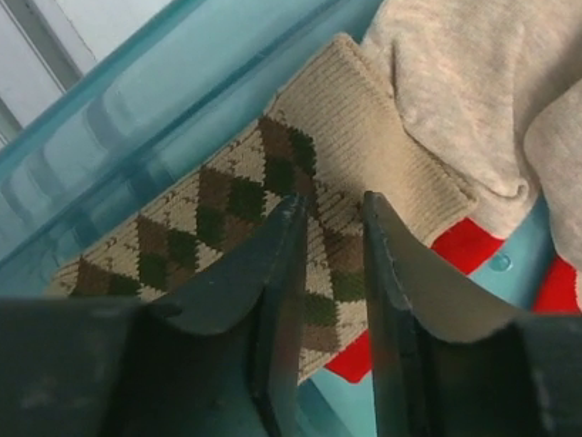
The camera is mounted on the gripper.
depth reading for the argyle sock at (330,143):
6.1 inches
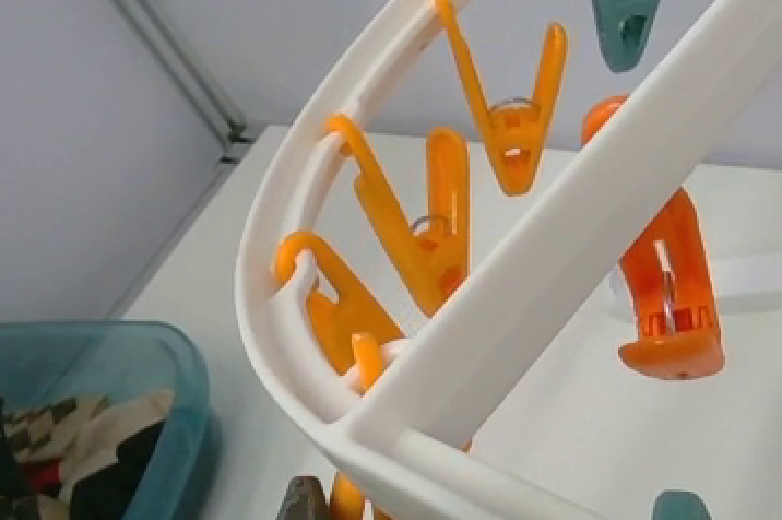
depth reading for the orange clip at (514,130):
9.6 inches
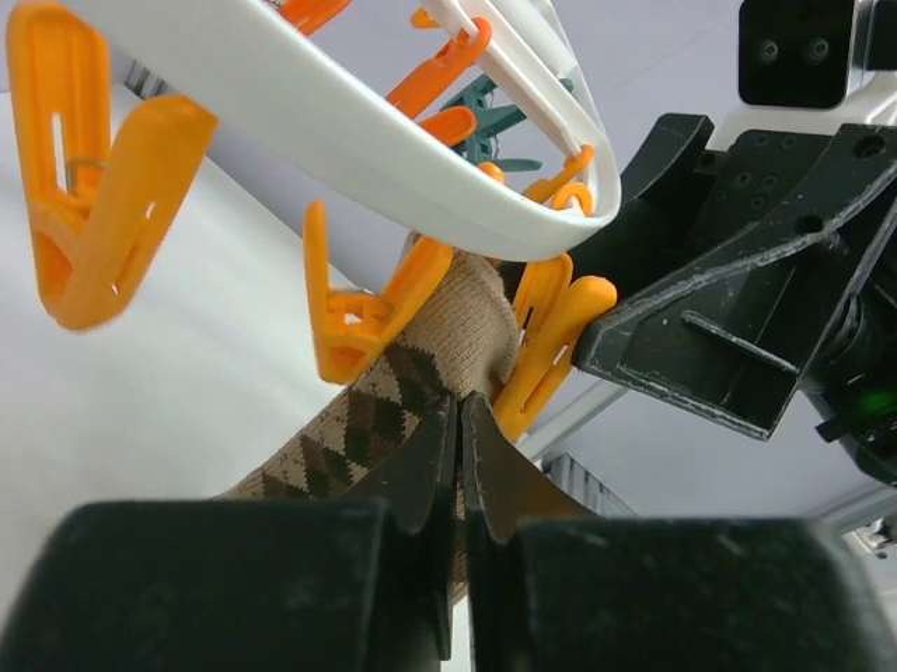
depth reading for the sock:
5.5 inches
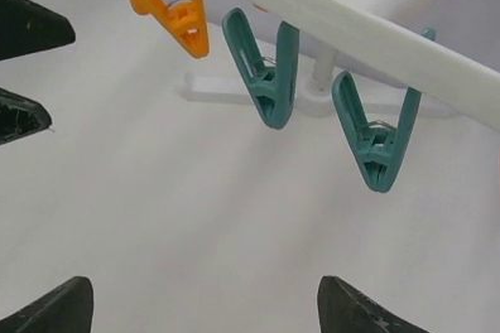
depth reading for the orange clip at (182,18):
9.4 inches
